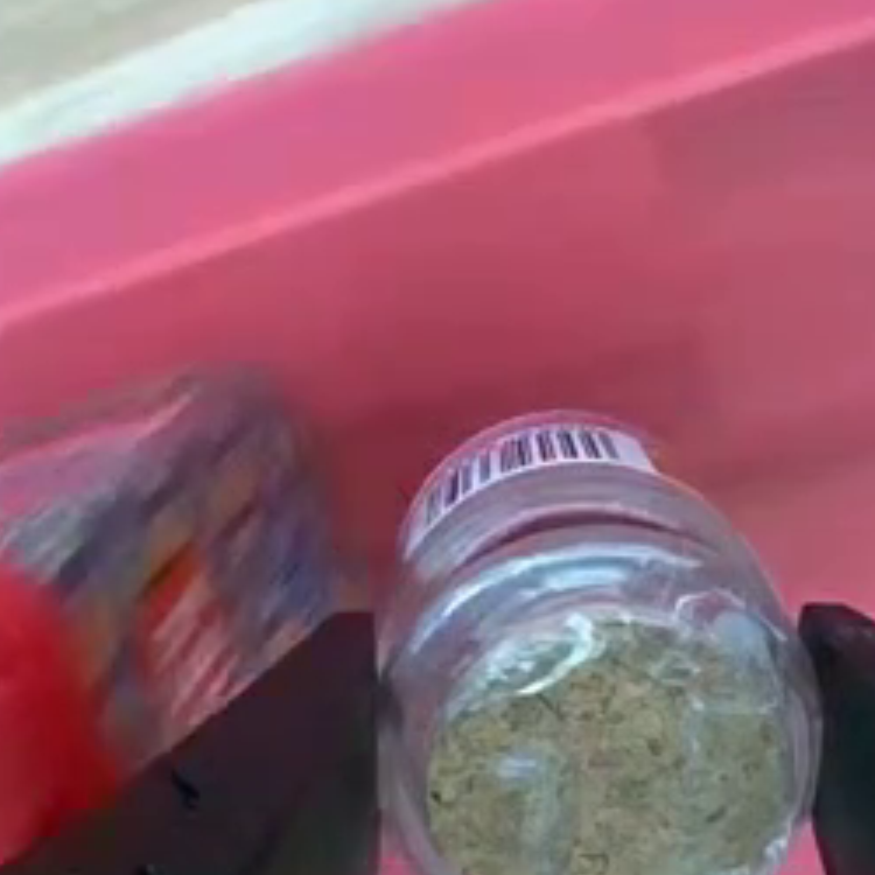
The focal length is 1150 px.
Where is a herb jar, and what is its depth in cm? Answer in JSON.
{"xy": [596, 673], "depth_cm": 8.9}
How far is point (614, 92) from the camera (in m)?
0.144
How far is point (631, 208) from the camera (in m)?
0.147
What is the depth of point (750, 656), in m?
0.090
